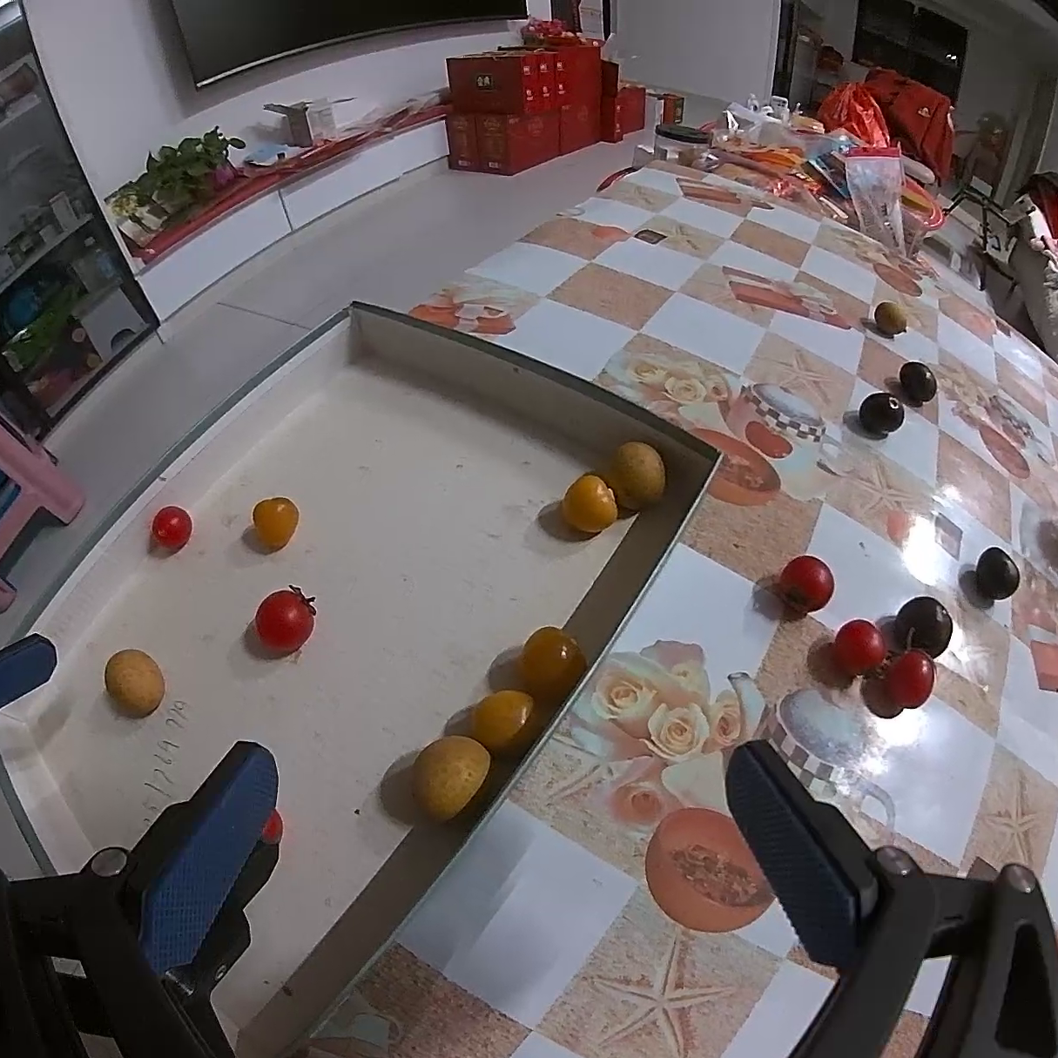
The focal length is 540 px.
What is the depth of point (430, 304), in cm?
30.0
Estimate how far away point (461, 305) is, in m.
0.298
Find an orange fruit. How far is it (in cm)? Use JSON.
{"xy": [588, 505], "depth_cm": 20.0}
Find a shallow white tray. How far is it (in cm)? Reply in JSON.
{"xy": [427, 454], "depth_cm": 23.7}
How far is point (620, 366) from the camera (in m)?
0.264
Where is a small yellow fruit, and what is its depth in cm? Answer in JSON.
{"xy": [452, 768], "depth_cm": 14.9}
